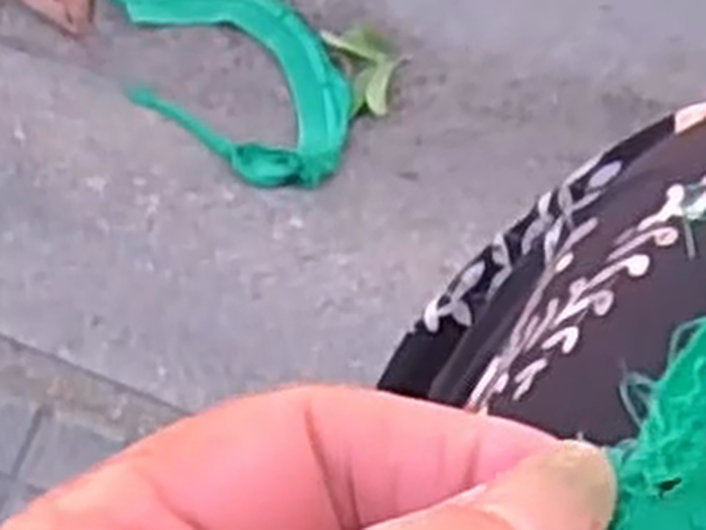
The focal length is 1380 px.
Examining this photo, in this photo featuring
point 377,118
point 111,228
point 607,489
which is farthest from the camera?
point 377,118

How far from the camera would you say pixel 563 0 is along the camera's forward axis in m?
0.820

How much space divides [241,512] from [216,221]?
1.873 ft

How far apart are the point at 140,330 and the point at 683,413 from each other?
567mm

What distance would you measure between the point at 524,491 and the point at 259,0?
0.702 metres

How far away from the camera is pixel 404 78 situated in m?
0.813

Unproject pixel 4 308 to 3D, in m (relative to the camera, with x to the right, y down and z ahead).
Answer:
(-0.182, 0.023, 0.718)

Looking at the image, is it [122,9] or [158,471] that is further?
[122,9]

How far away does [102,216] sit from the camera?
724mm

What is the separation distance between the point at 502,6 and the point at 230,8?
16.0 cm

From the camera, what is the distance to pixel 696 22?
2.637ft

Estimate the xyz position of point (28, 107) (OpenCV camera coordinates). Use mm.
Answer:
(-181, -87, 771)

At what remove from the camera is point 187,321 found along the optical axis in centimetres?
71.1

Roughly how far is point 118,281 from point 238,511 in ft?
1.856

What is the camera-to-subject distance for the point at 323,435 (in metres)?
0.170

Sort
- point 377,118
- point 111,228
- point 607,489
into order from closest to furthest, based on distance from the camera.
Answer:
point 607,489 → point 111,228 → point 377,118

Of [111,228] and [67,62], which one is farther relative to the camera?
[67,62]

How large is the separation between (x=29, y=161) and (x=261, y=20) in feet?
0.560

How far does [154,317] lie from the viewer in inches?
28.04

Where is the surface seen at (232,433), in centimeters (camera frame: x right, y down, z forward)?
(-1.5, 2.0, 16.6)

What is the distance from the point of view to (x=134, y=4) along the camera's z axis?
2.708ft

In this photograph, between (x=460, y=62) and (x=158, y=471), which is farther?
(x=460, y=62)

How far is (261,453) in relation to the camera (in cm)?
16.6
